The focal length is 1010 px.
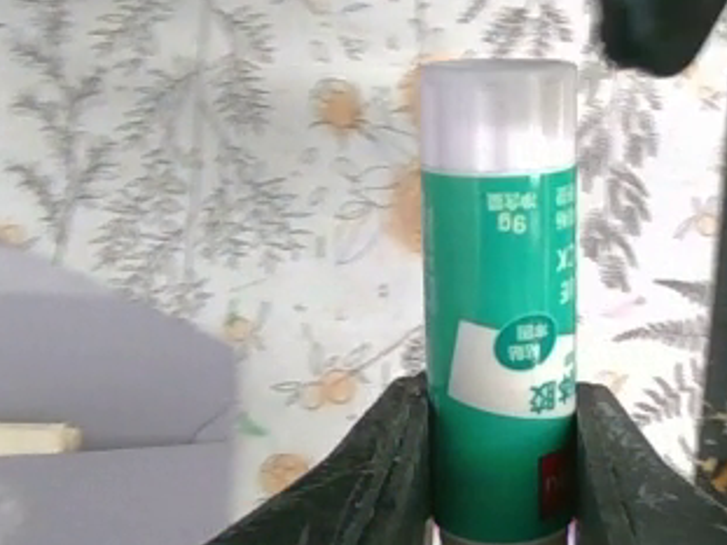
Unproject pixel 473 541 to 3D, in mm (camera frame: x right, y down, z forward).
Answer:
(14, 34, 128)

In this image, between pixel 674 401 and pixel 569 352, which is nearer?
pixel 569 352

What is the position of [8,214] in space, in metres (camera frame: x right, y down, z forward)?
(-0.126, -0.021, 0.386)

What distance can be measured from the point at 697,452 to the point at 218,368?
0.186 m

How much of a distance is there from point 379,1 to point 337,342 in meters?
0.131

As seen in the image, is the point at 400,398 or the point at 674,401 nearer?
the point at 400,398

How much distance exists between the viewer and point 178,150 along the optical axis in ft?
1.266

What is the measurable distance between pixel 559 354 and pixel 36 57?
1.031 ft

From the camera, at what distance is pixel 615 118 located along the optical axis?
38.4cm

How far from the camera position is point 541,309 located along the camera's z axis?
0.119 meters

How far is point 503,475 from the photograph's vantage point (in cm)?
12.4

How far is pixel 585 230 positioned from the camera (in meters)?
0.382

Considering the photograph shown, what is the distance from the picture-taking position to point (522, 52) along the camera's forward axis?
386 mm

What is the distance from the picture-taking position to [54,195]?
38.6 centimetres

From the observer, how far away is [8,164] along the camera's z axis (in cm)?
38.7

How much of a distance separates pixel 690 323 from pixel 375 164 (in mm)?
137

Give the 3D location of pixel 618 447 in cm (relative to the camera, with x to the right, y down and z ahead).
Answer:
(2.9, 2.0, 10.9)

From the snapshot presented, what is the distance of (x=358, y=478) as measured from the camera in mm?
104

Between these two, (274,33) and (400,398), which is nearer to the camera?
(400,398)

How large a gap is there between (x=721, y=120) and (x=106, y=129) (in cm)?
23.4

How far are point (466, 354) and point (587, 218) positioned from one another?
273mm
